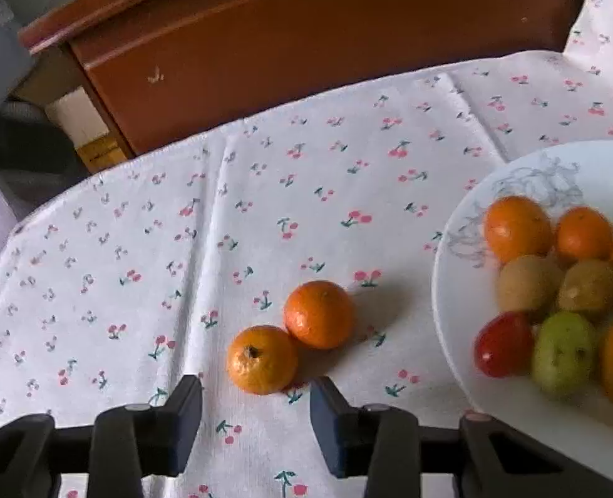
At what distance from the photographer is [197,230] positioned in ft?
1.025

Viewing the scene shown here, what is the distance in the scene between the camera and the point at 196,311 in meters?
0.257

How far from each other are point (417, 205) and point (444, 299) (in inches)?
3.28

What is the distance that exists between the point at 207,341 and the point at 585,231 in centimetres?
19.6

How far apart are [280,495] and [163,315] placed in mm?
135

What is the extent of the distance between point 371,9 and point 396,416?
33.3cm

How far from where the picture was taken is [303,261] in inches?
10.27

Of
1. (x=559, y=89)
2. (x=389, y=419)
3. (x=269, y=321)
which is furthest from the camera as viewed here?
(x=559, y=89)

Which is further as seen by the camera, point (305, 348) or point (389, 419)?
point (305, 348)

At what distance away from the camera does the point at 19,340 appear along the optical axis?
0.950 ft

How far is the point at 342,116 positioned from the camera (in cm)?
35.6

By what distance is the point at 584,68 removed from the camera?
313mm

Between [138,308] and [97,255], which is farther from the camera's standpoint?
[97,255]

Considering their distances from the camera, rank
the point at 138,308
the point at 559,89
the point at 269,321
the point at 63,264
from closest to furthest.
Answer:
the point at 269,321 → the point at 138,308 → the point at 559,89 → the point at 63,264

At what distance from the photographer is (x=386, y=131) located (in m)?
0.326

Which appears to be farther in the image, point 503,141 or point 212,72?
point 212,72

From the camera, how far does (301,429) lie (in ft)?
0.619

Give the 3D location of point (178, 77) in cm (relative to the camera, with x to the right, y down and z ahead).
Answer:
(-10.7, -15.0, 37.5)

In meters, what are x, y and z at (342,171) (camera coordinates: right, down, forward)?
(0.024, -0.051, 0.307)

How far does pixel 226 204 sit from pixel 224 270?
0.063 meters

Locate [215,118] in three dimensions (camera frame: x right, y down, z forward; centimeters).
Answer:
(-8.0, -11.8, 40.3)

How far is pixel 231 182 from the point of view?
337mm
